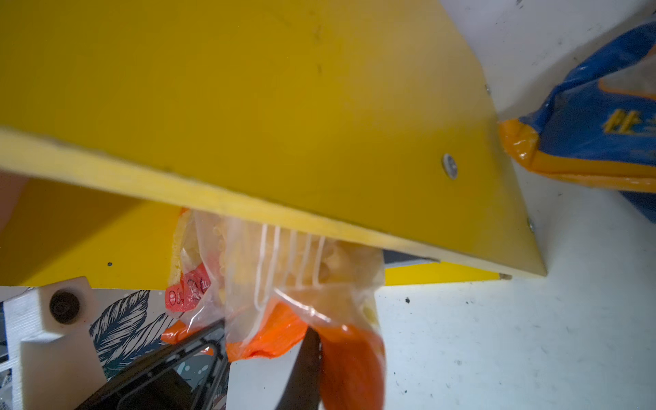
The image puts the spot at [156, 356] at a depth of 0.145 m.
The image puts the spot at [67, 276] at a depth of 0.354 m.
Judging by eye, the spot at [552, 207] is 0.173 m from the camera.
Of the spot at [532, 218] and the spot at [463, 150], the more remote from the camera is the spot at [532, 218].
